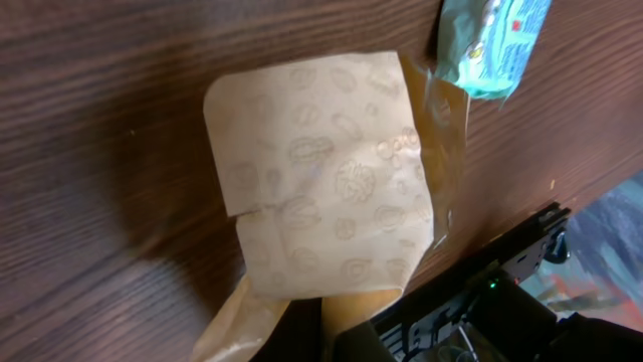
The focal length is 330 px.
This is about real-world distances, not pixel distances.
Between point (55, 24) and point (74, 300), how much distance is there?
132 millimetres

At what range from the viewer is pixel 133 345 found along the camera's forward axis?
0.198m

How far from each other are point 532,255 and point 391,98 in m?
0.384

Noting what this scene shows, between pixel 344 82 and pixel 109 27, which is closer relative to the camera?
pixel 344 82

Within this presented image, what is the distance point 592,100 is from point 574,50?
85 mm

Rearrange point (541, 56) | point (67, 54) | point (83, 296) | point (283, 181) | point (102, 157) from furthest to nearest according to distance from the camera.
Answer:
point (541, 56) > point (83, 296) > point (102, 157) > point (67, 54) > point (283, 181)

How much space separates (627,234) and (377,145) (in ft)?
3.155

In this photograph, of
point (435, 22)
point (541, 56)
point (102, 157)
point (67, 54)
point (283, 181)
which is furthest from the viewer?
point (541, 56)

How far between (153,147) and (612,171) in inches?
21.91

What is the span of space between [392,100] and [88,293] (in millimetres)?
180

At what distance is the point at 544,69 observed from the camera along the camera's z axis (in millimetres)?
259

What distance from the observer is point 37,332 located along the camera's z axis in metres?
0.165

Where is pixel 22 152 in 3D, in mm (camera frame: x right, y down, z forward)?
(-117, -12, 126)

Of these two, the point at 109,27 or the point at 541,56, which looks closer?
the point at 109,27

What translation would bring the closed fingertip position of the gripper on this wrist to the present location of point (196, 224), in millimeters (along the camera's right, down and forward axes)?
(-68, -10, 83)

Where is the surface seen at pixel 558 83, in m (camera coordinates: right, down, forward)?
(0.203, -0.084, 0.279)

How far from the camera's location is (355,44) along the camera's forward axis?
0.172 metres

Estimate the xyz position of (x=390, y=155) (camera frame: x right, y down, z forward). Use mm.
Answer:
(17, -7, 82)

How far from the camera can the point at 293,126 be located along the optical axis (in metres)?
0.081

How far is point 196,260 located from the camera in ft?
0.623

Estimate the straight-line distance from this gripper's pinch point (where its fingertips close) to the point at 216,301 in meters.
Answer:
0.143

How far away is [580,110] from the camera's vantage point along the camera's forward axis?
0.318 meters

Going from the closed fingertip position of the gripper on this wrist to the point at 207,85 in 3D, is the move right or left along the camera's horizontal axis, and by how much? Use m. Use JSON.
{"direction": "left", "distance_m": 0.051}

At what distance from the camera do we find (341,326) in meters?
0.067

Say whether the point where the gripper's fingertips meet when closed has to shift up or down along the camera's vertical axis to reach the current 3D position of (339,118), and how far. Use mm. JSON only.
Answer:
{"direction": "up", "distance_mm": 50}

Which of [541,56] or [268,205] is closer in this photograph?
[268,205]

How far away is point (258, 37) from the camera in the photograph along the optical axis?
147 mm
